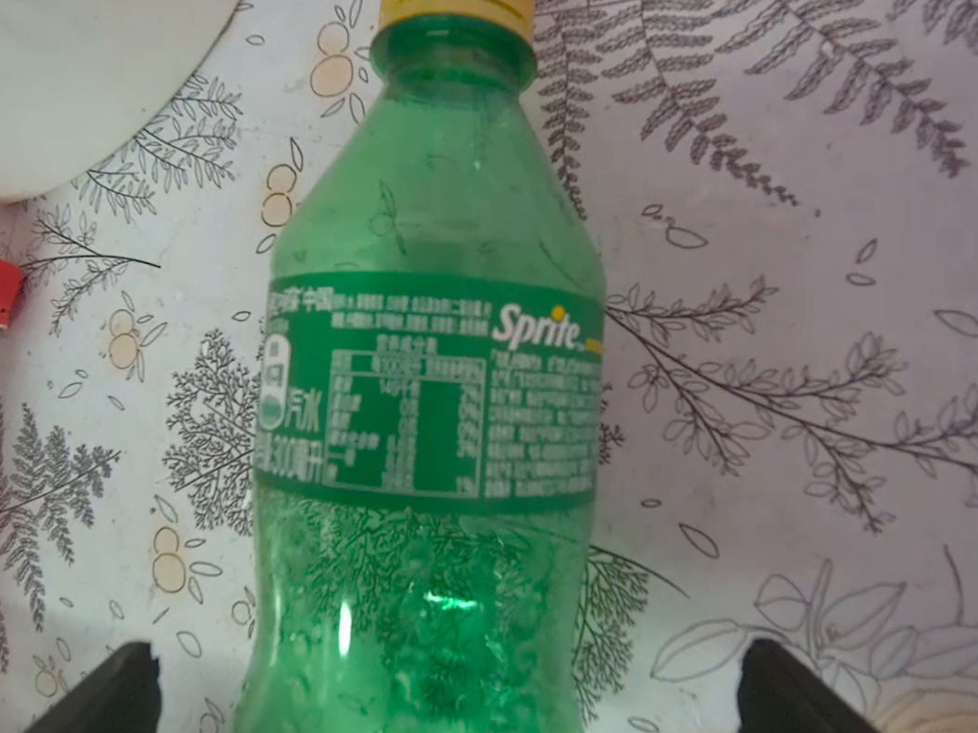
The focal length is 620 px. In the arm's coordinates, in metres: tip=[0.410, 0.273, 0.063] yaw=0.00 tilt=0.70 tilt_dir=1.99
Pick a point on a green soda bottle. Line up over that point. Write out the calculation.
Green soda bottle: at (407, 723)
Going straight down, the gripper lands at: (441, 680)
Offset right in the picture ≈ -0.002 m
Offset up in the picture ≈ -0.002 m
Picture right, in the arm's axes = (cos(yaw), sin(yaw)) = (cos(0.00), sin(0.00)) = (1.000, 0.000)
Picture up, in the arm's axes = (-sin(yaw), cos(yaw)) = (0.000, 1.000)
Move = offset right × picture right + offset up × picture up = -0.002 × (1.000, 0.000) + (-0.002) × (0.000, 1.000) = (-0.002, -0.002) m
New position = tip + move = (0.410, 0.273) + (-0.002, -0.002) = (0.408, 0.271) m
Distance to move = √((-0.002)² + (-0.002)²) = 0.003 m
Lined up to begin with (within 0.02 m)? 0.003 < 0.02, so yes
